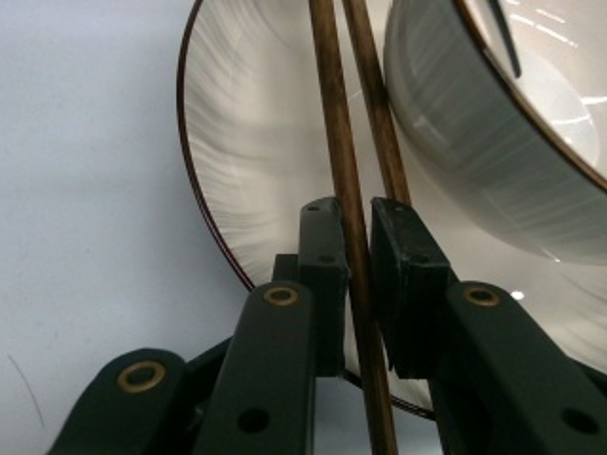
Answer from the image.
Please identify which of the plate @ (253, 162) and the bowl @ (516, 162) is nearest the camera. the bowl
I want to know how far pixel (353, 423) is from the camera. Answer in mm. 125 mm
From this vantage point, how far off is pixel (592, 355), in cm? 12.3 cm
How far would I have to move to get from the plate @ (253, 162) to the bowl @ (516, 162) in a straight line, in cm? 7.6 cm
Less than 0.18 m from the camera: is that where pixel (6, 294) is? yes
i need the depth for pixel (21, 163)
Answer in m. 0.125 m
